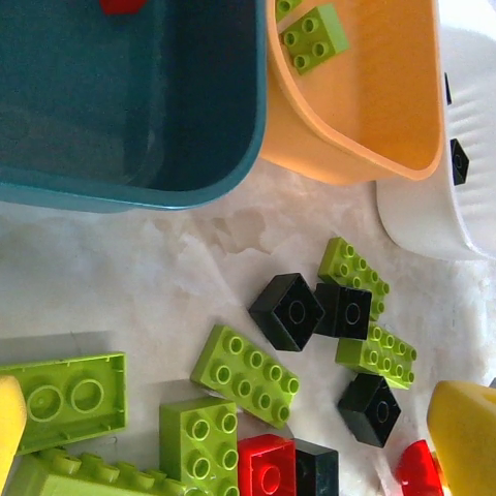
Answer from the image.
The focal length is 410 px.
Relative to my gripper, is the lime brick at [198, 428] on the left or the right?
Left
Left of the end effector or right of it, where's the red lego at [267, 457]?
Right
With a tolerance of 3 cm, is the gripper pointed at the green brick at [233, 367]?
No
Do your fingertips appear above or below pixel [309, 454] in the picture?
Above
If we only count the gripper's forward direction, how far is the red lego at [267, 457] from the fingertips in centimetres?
Approximately 6.8 cm
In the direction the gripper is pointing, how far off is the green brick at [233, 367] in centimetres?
Approximately 9.3 cm
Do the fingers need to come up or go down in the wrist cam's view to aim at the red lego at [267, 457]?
Down
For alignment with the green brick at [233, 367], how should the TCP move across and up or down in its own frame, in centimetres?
Right: 0.4 cm; down: 7.4 cm
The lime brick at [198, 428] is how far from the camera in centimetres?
Approximately 18.1 cm
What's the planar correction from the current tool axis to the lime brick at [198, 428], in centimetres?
Left: 1.2 cm; down: 7.9 cm
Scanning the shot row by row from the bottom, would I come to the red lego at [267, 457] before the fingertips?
Yes
